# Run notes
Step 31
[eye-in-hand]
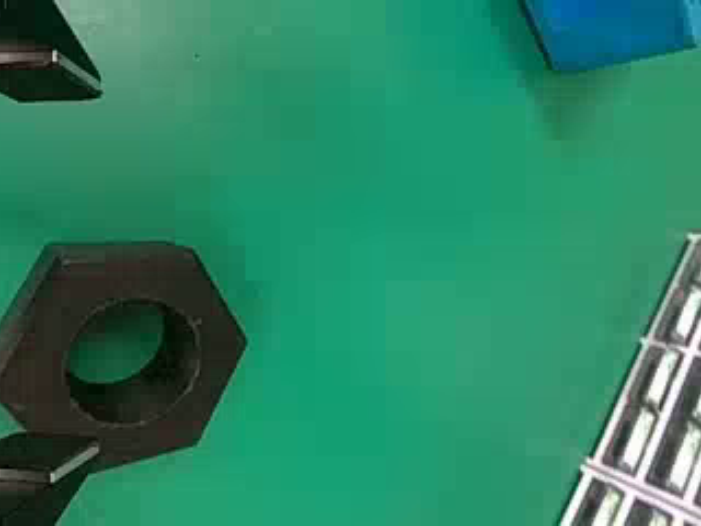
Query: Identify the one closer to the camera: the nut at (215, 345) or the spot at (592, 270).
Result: The nut at (215, 345).
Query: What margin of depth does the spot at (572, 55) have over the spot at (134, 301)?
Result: 15.1 cm.
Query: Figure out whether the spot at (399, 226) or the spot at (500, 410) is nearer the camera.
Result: The spot at (399, 226) is nearer.
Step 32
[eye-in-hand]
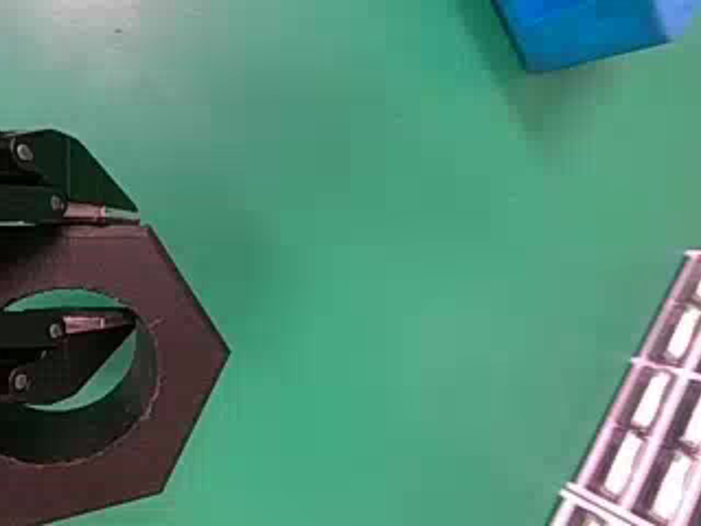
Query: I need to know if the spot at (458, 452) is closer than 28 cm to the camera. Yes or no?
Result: no
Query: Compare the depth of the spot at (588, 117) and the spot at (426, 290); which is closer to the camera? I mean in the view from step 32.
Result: The spot at (426, 290) is closest.
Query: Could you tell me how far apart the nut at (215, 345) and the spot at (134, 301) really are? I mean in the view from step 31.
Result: The distance is about 5.6 cm.
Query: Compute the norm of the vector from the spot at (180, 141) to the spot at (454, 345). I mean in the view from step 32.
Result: 25.5 cm or so.
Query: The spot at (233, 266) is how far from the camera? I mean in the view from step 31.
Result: The camera is 25.6 cm from the spot at (233, 266).
